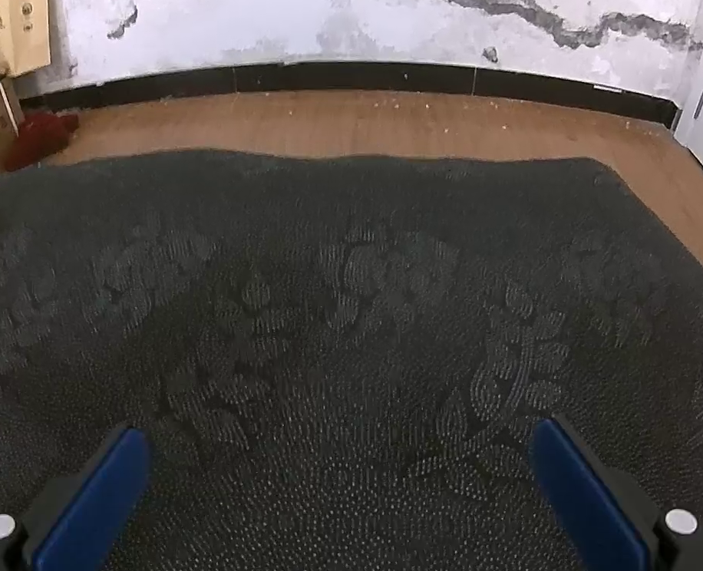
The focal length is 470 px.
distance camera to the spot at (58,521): 6.6 cm.
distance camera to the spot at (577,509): 8.5 cm.
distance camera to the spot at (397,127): 131.5 cm.
